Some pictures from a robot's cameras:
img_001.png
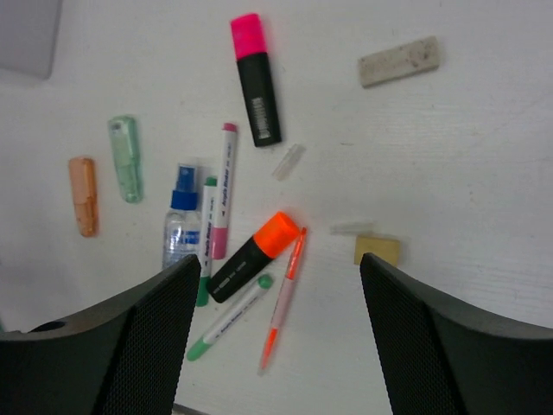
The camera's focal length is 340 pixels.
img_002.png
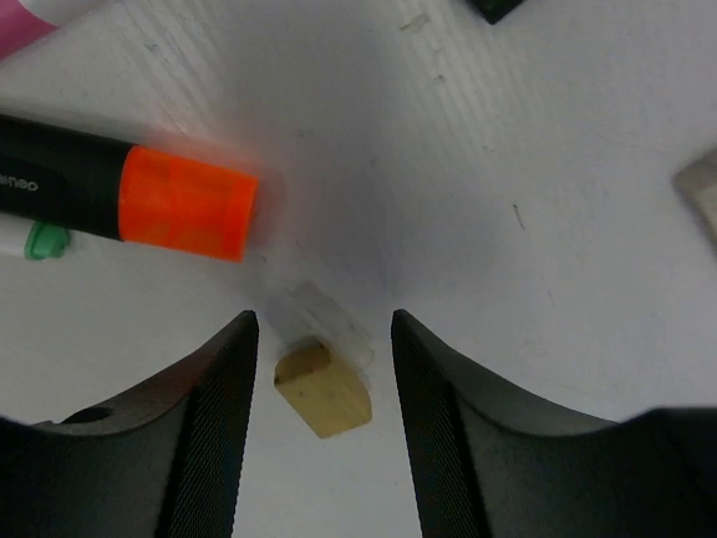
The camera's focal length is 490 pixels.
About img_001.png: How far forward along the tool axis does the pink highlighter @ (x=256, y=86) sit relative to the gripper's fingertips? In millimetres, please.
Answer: 170
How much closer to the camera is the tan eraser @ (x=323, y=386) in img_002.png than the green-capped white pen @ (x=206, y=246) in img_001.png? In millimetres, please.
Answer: 148
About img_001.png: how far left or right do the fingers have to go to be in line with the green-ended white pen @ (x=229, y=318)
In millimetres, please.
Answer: left by 48
